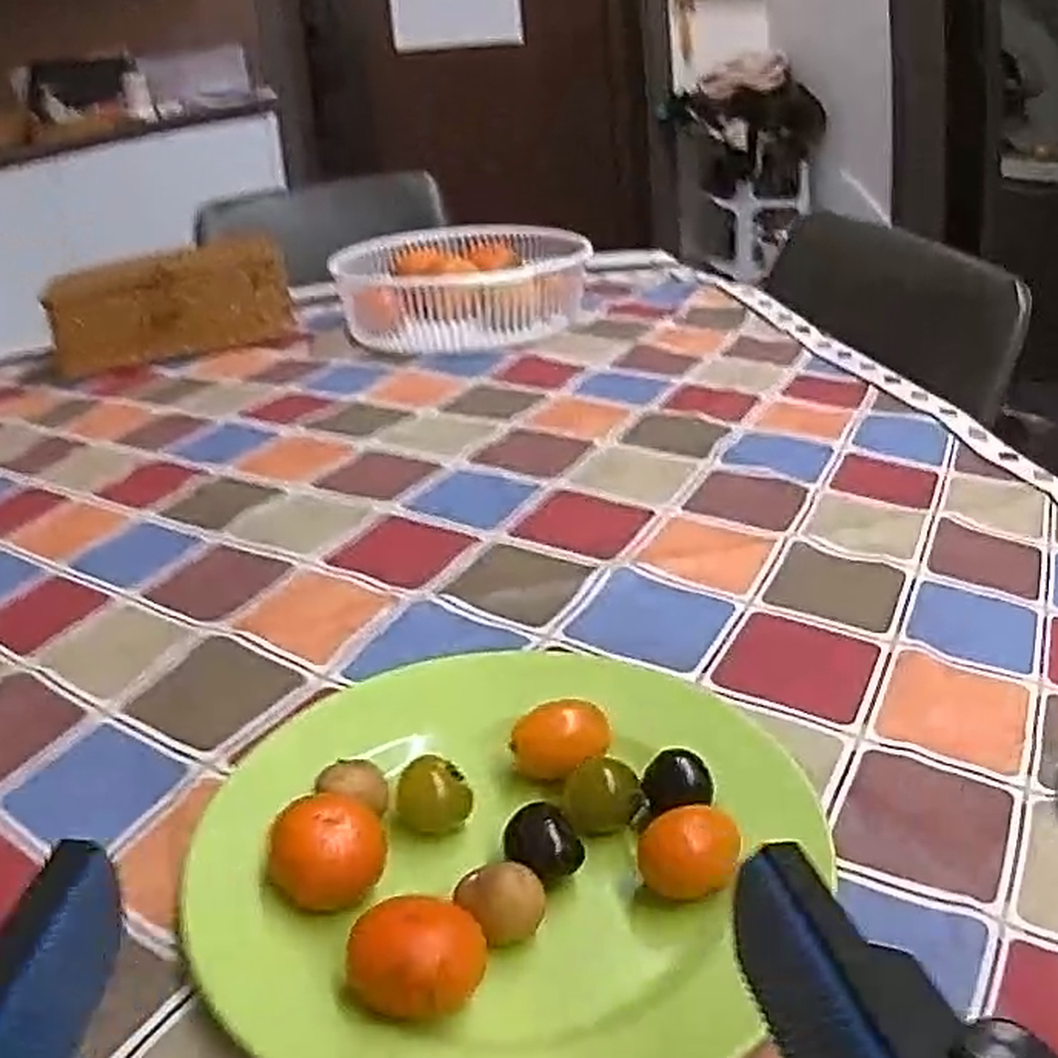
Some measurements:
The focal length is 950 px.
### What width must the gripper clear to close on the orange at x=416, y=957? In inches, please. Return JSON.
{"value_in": 1.6}

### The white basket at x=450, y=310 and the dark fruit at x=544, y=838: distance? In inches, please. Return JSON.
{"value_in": 25.2}

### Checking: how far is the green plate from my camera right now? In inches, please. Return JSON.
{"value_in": 10.4}

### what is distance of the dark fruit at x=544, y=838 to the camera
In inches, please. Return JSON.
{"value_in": 11.9}

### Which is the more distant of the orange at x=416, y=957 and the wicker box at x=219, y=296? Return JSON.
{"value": "wicker box"}

